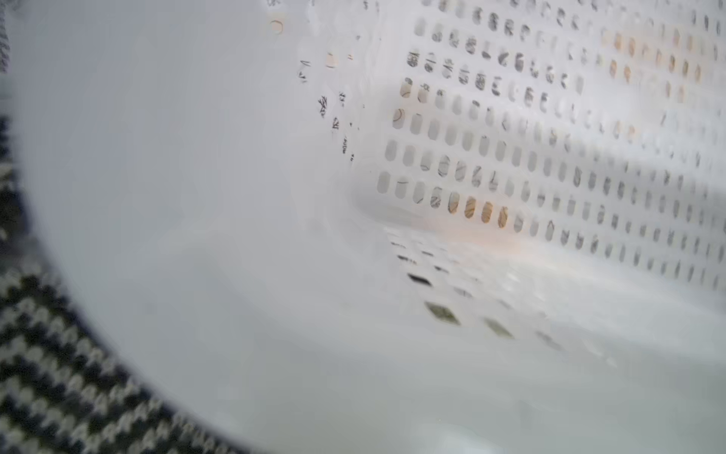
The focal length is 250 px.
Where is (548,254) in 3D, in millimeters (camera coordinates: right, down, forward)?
(99, 13, 140)

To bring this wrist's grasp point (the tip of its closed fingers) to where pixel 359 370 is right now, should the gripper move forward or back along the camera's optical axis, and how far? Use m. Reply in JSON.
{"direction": "back", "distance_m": 0.041}

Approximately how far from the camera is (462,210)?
0.14 metres

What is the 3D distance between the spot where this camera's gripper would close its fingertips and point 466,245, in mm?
78

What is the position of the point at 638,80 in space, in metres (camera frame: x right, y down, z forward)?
(0.157, -0.081, 0.148)

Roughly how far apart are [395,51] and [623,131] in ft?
0.45

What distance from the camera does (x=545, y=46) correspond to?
0.462 ft

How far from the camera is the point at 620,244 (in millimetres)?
146

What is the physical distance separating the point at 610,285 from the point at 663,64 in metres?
0.13

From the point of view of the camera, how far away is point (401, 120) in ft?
0.43

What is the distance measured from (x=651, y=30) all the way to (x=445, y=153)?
0.14 m

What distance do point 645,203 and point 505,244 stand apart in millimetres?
89

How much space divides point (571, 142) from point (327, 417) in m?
0.17

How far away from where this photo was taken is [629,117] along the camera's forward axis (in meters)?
0.15

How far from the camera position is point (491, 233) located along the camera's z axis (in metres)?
0.14

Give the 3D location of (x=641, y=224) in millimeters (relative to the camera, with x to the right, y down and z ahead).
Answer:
(158, -2, 147)

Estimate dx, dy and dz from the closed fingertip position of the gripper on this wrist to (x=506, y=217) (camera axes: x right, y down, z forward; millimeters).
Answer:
(75, -56, 43)

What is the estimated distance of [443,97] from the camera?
134mm

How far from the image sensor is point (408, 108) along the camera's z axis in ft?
0.43

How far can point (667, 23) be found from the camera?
150mm

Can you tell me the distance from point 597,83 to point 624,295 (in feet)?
0.37
